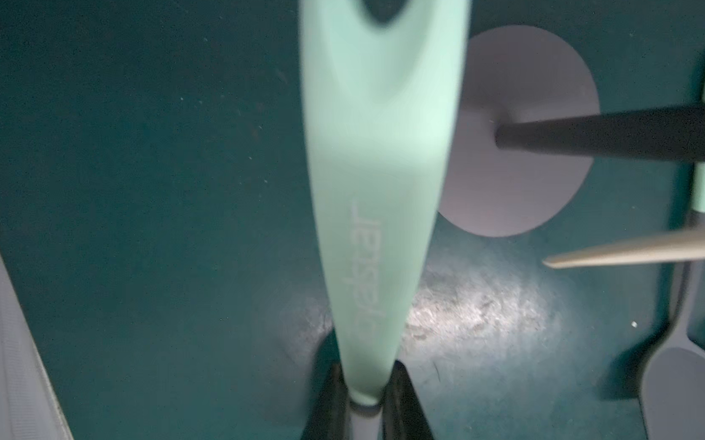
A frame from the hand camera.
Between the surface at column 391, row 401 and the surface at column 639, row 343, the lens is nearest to the surface at column 391, row 401.
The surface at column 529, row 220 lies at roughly 21.3cm from the camera.
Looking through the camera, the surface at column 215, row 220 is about 21.4cm away.
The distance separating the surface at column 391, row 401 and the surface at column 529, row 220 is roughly 19.3cm.
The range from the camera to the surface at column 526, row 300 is 23.2cm.
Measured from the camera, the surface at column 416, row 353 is 24.2cm away.
